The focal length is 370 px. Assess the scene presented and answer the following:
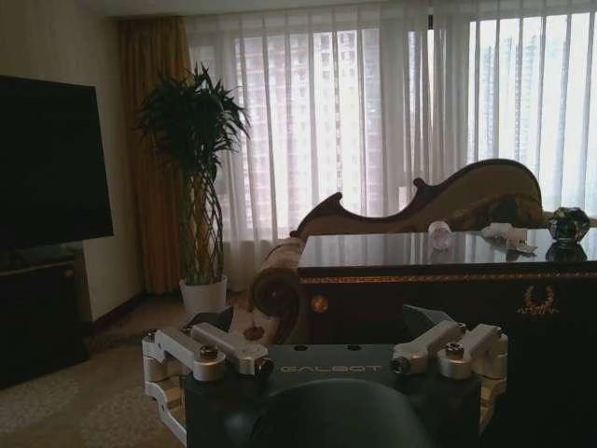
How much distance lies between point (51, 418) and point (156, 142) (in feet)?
5.232

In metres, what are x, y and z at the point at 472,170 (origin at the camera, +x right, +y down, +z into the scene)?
(1.140, -0.377, 2.391)

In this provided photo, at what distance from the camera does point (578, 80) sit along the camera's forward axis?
285.4 cm

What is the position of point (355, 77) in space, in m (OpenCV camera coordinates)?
(0.463, -1.213, 2.945)

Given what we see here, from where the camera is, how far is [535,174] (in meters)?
2.954

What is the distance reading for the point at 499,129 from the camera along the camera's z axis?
2945mm

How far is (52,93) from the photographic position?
205.0cm

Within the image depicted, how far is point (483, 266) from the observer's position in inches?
34.30

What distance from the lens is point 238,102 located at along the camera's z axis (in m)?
3.013

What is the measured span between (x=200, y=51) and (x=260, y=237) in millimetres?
1606

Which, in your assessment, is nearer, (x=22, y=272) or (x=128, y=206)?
(x=22, y=272)

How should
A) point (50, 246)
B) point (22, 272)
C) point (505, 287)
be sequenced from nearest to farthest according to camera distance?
point (505, 287) < point (22, 272) < point (50, 246)

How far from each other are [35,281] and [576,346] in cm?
231.7

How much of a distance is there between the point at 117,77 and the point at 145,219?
44.76 inches

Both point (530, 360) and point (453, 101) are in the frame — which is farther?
point (453, 101)

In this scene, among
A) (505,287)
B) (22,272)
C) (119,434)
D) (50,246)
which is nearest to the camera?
(505,287)

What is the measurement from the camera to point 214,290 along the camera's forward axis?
2436 mm

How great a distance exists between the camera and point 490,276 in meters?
0.873

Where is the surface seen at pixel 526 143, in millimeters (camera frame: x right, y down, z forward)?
(1847, -684, 2944)

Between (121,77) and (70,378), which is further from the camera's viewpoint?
(121,77)

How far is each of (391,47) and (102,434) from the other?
3099mm

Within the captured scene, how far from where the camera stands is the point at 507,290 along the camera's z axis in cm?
87.9

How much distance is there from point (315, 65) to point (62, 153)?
76.07 inches
